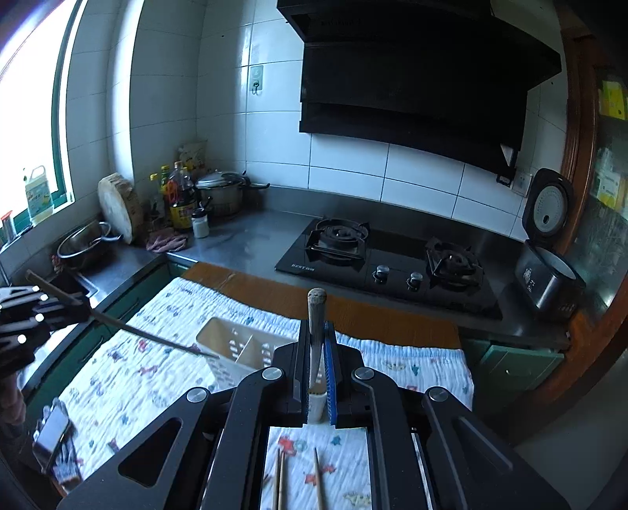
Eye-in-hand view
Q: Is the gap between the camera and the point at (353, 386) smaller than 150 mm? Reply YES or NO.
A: YES
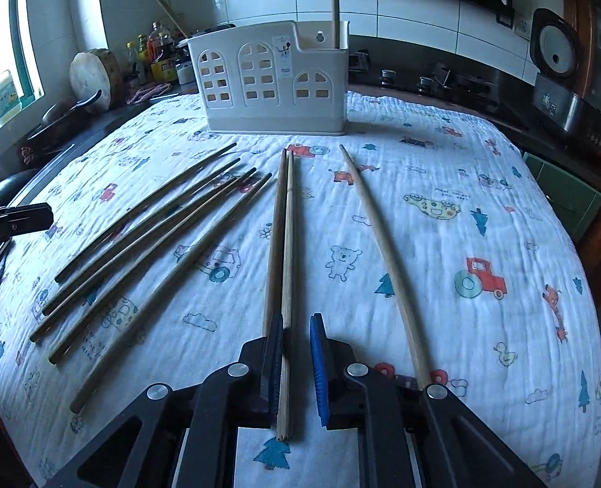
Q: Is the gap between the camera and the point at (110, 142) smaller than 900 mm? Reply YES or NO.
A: YES
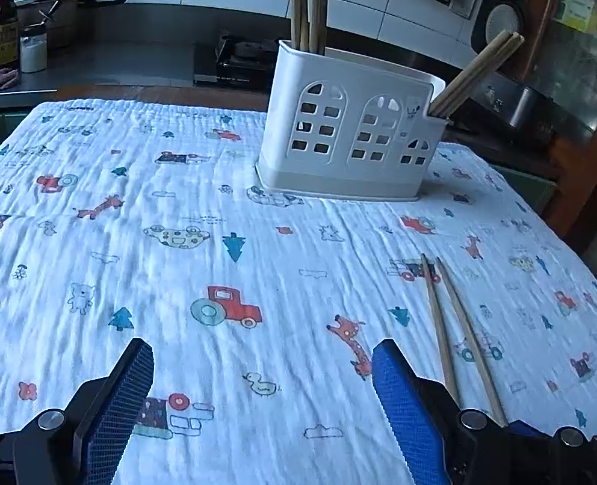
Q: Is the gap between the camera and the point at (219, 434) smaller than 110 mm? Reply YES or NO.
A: NO
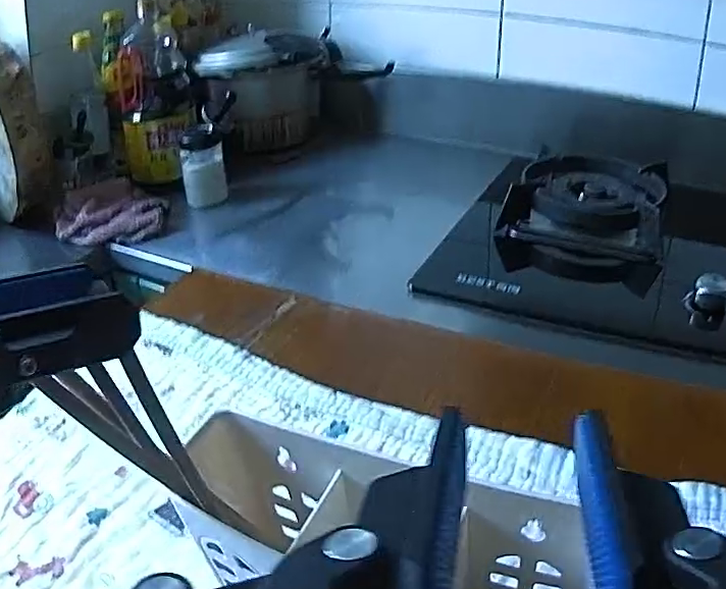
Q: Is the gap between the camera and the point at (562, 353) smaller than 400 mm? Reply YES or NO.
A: NO
